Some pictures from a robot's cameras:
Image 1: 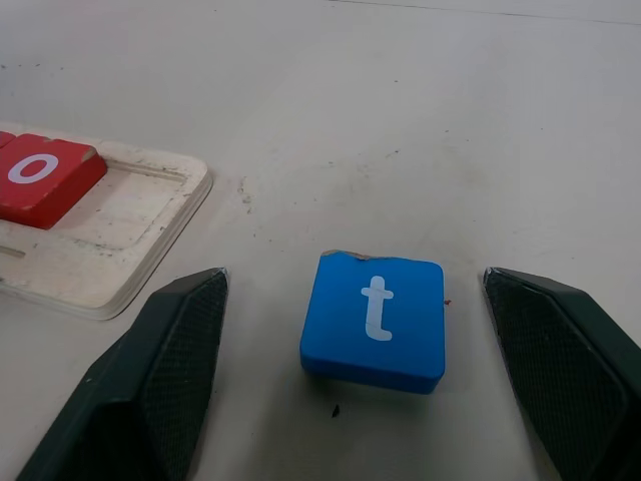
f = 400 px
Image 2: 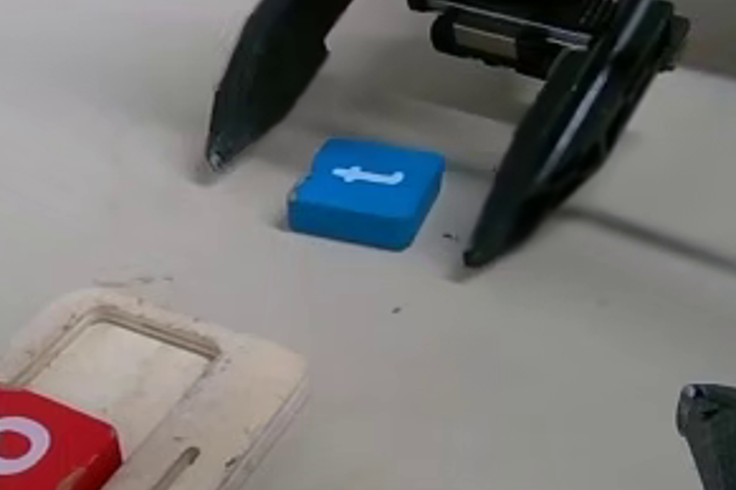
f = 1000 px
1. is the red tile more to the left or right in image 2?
left
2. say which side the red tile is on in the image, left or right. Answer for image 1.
left
